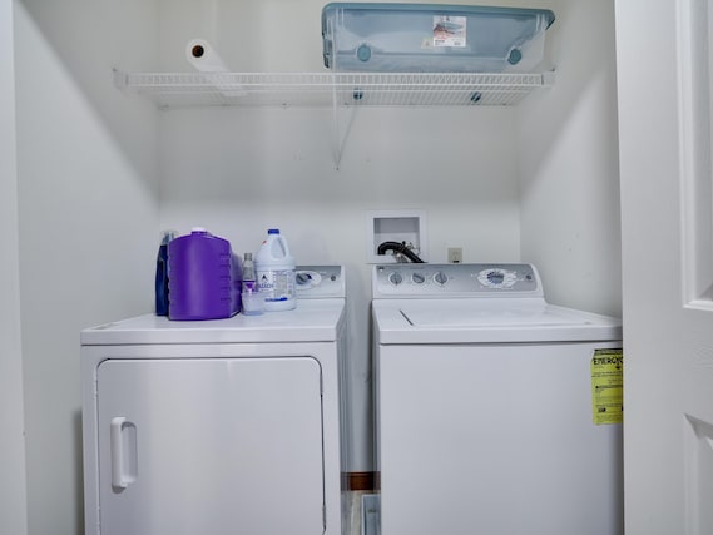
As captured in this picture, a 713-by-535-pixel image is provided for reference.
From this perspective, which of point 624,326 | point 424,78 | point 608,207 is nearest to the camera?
point 624,326

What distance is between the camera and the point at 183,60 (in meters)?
1.82

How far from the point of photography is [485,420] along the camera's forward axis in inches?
36.2

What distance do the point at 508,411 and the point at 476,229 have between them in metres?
1.19

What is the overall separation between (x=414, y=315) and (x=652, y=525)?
0.81 meters

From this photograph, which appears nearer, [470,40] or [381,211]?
[470,40]

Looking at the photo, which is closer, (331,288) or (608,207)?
(608,207)

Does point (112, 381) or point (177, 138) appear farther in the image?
point (177, 138)

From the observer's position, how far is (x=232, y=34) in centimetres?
184

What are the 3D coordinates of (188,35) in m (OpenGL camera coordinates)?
(-0.91, 1.26, -1.83)

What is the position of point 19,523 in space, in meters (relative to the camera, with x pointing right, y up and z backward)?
(-0.96, -0.73, -0.96)

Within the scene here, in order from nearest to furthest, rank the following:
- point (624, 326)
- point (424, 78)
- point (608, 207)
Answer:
point (624, 326), point (608, 207), point (424, 78)

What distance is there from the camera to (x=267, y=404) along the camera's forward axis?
927mm

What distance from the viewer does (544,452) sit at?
3.03ft

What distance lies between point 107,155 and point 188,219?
52 centimetres

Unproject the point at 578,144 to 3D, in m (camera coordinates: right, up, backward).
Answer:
(0.92, 0.51, -1.37)

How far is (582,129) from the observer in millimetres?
1348

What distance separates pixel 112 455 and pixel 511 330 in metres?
1.17

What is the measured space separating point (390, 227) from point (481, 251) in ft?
1.79

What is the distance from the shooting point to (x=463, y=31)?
1.38 m

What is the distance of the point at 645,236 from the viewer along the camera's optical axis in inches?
31.3

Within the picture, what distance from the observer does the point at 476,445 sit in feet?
3.01

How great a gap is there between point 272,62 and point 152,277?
1.33m
